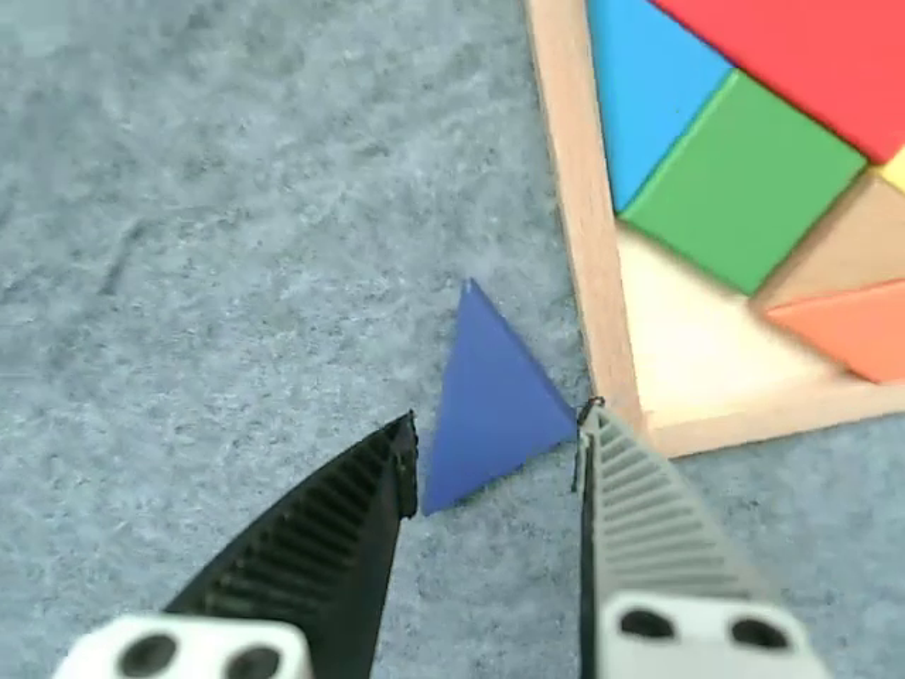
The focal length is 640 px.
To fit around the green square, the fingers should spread 3.3 centimeters.
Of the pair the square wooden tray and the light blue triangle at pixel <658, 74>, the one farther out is the square wooden tray.
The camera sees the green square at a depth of 12.8 centimeters.
